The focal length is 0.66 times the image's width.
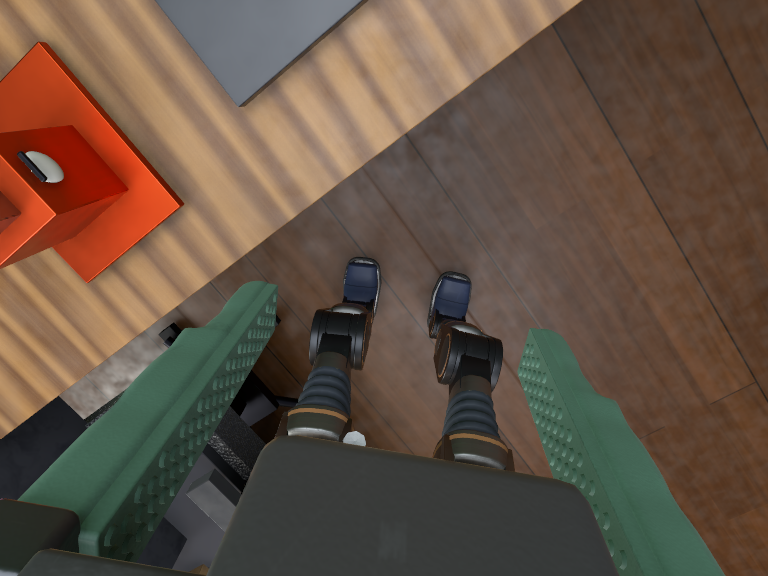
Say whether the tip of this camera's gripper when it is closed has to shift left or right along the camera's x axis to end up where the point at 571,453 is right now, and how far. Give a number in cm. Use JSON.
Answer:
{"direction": "right", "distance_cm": 3.6}

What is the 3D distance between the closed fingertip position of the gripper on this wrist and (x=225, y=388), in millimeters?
63

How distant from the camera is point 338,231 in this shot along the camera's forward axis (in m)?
1.424

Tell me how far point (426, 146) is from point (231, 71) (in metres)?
0.836

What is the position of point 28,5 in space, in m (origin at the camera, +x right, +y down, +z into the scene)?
(-0.383, -0.304, 0.557)

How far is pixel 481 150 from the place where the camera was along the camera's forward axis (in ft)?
4.334

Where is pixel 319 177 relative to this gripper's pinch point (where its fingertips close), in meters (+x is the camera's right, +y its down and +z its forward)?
(-0.080, -0.142, 0.435)

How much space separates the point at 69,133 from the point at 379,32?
35.5cm

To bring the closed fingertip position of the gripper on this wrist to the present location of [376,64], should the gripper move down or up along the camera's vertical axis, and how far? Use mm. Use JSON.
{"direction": "up", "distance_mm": 253}

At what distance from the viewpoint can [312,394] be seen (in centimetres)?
85.7

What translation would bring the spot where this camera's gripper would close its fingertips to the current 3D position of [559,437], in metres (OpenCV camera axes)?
(0.037, 0.023, -0.044)

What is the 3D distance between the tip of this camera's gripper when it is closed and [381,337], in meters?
1.371

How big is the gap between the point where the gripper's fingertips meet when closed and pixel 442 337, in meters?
0.951

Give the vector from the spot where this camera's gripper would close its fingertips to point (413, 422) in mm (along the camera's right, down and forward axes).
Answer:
(88, 411, 1465)

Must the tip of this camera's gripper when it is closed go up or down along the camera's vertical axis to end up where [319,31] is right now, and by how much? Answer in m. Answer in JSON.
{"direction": "up", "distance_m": 0.274}

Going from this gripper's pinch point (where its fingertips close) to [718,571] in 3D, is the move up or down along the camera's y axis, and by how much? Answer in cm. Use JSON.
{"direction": "down", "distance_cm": 3.2}

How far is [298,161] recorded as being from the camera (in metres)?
0.598

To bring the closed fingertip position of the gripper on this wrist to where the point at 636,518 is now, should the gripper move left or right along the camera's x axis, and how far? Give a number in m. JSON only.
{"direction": "right", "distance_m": 0.040}

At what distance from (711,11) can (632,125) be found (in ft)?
0.925

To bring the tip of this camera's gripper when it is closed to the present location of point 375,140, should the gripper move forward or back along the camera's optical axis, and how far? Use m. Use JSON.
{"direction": "forward", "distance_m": 0.416}
